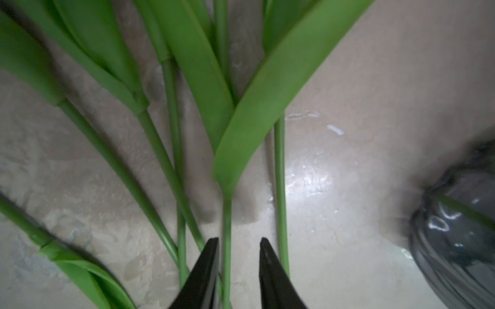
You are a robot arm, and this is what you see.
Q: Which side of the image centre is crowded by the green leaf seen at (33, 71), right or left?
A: left
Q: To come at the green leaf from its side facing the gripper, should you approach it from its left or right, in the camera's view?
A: right
